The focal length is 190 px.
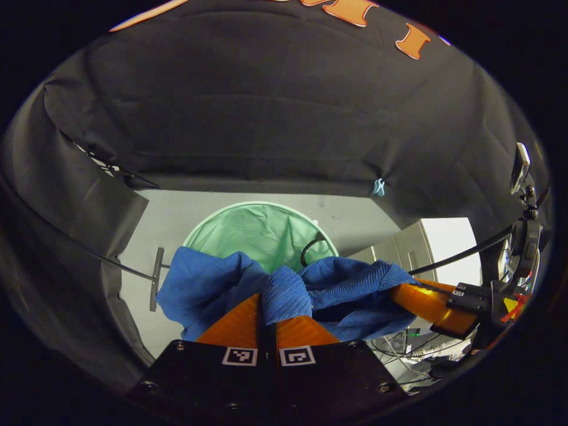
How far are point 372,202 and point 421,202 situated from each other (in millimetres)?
417

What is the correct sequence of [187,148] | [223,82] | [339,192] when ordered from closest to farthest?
[223,82]
[187,148]
[339,192]

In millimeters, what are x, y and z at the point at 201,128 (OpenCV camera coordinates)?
(-306, -369, 601)

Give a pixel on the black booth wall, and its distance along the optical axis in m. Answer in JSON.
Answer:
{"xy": [257, 118], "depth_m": 0.603}

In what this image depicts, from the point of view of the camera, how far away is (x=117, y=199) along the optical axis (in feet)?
2.077

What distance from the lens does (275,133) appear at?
2.207 ft

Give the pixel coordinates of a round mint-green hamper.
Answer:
(257, 228)

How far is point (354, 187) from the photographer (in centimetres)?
106.8

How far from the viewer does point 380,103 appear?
0.511 metres

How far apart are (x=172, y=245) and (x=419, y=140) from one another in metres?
1.285

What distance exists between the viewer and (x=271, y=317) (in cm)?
10.7

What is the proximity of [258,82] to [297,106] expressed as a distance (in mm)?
168

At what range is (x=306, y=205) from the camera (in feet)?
3.494

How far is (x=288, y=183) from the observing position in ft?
3.287

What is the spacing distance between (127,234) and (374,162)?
4.307 feet

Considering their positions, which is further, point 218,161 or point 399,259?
point 218,161

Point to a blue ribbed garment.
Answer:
(221, 284)

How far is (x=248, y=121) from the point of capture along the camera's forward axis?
61.2 centimetres

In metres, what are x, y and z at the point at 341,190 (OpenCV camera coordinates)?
(0.342, -0.149, 1.087)
